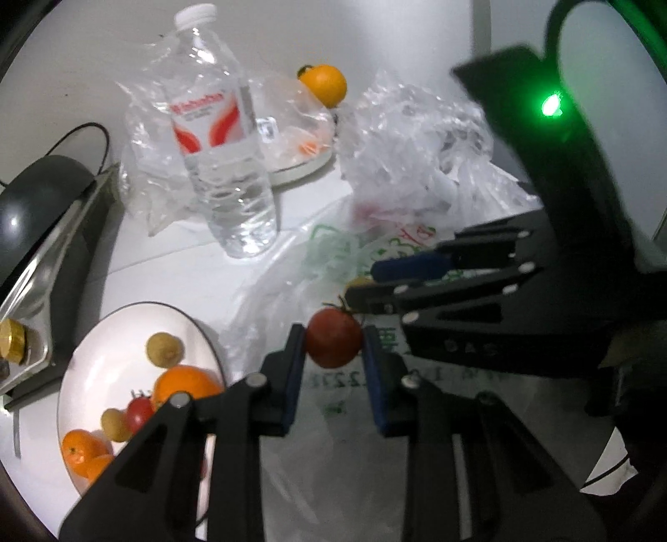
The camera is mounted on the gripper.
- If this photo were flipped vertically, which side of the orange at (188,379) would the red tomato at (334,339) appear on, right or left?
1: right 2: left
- 1
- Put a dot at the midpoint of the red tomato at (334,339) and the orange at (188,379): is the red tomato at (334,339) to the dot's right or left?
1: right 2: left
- 1
